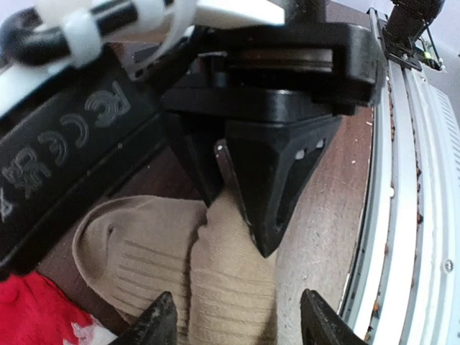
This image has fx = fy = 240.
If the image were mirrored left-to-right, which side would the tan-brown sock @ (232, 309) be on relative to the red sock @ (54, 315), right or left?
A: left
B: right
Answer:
A
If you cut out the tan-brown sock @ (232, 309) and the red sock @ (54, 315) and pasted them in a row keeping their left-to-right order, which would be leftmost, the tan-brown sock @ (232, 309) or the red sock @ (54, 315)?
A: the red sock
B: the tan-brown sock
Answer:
A
